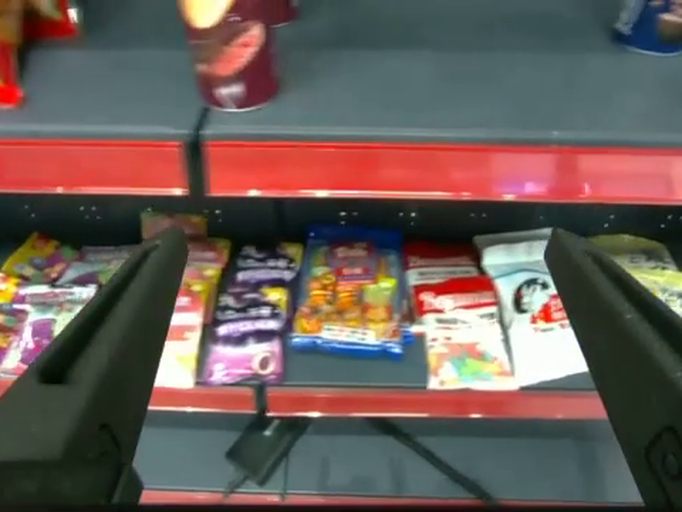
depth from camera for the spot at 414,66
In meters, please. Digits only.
0.413
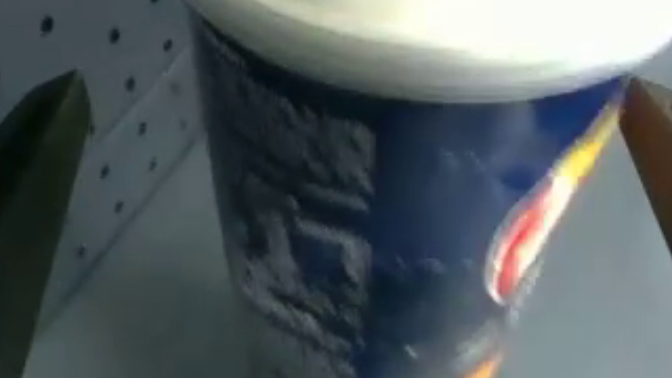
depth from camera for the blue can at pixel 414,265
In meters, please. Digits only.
0.102
